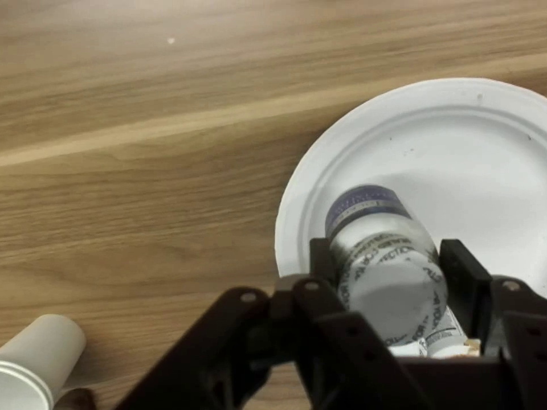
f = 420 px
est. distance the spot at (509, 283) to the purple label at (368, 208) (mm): 67
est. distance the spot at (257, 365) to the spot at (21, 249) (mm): 286
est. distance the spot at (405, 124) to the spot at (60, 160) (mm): 233
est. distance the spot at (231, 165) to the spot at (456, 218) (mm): 158
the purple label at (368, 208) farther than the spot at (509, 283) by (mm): 55
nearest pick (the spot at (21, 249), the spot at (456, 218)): spot at (456, 218)
